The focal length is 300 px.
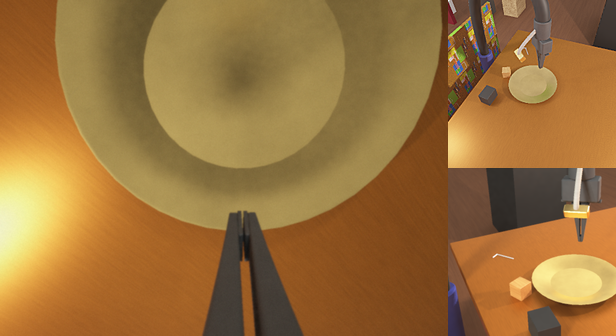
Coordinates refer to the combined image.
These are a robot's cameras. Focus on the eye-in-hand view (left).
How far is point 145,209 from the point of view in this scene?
298mm

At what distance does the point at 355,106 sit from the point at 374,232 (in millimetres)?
140

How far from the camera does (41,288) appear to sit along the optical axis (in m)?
0.357

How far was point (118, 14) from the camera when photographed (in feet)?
0.681

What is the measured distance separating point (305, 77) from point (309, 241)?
0.549 feet

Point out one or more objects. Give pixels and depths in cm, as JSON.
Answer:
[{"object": "plate", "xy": [246, 98], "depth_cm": 23.9}]

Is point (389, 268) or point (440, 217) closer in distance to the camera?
point (440, 217)

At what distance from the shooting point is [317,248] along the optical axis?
1.037ft

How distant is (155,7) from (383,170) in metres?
0.230

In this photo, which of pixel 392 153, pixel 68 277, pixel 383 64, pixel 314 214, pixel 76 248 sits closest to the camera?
pixel 383 64

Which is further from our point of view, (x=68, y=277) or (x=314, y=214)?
(x=68, y=277)

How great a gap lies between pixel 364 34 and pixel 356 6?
0.065 ft

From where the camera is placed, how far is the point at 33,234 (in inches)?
12.50

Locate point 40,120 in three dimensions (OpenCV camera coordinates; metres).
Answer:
(-0.156, -0.040, 0.257)

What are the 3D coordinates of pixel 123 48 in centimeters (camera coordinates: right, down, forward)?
(-7.3, -8.7, 22.0)

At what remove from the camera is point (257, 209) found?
0.275 m

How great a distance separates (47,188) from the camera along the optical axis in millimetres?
290

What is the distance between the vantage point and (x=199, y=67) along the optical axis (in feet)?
0.752
